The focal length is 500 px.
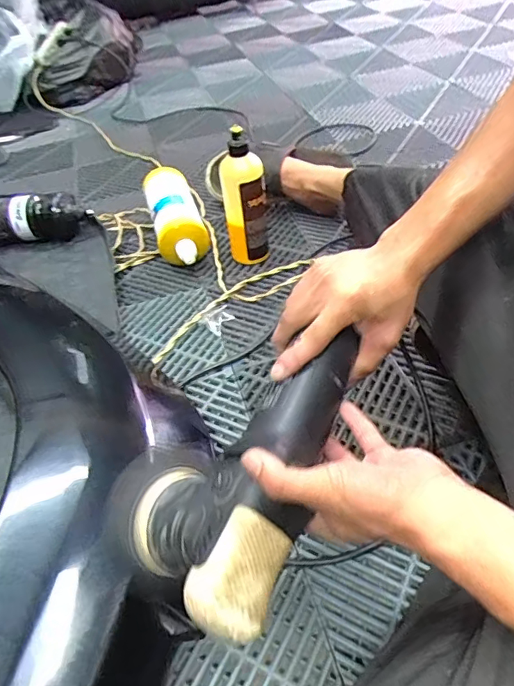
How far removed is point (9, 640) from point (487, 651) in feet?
1.08

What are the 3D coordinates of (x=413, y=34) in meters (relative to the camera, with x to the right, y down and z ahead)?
(0.502, -0.989, 1.601)

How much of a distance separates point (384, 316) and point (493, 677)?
0.833ft

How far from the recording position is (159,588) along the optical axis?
1.341 ft

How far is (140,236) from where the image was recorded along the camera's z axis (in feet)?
2.96

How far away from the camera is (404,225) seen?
1.435ft

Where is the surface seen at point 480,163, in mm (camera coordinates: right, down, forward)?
(183, -147, 408)

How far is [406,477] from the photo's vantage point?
31.7cm

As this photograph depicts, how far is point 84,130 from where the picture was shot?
51.55 inches

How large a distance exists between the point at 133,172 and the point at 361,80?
2.306 feet

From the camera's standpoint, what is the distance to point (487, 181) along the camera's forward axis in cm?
40.5

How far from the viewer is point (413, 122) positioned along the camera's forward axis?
1136 millimetres

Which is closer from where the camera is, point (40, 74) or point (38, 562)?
point (38, 562)

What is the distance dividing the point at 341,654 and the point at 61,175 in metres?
1.13

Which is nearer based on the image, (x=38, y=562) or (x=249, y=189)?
(x=38, y=562)

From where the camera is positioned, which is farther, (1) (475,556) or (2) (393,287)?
(2) (393,287)

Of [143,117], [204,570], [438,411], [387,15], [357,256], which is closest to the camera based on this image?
[204,570]

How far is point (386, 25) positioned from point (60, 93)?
109.0cm

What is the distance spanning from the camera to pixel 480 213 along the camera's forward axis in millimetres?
414

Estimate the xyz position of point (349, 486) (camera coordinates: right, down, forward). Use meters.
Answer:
(0.058, 0.090, 0.313)

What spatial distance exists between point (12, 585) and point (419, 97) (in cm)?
130.8

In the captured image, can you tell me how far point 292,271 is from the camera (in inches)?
31.30

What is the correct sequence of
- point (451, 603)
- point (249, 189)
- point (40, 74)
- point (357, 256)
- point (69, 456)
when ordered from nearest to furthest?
1. point (451, 603)
2. point (357, 256)
3. point (69, 456)
4. point (249, 189)
5. point (40, 74)
